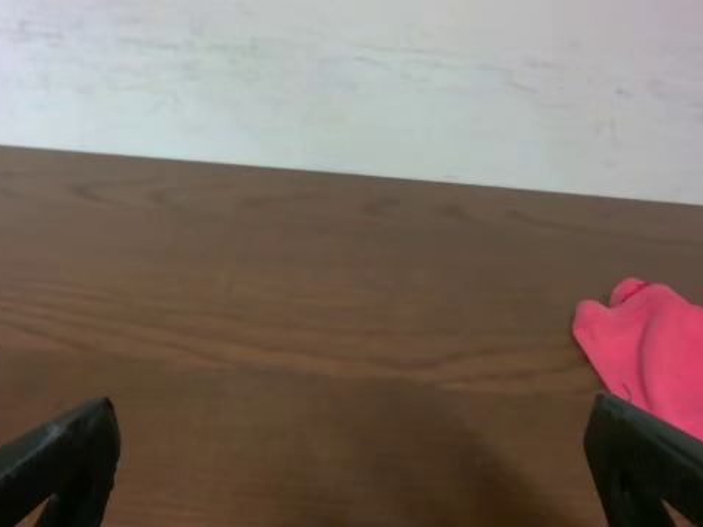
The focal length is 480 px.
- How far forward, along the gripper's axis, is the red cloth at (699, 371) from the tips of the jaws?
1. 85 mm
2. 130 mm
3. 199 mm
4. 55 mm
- 3.
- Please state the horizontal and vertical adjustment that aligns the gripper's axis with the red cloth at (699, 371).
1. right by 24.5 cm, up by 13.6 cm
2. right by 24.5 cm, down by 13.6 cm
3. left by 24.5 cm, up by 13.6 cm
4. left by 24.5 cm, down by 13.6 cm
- 2.
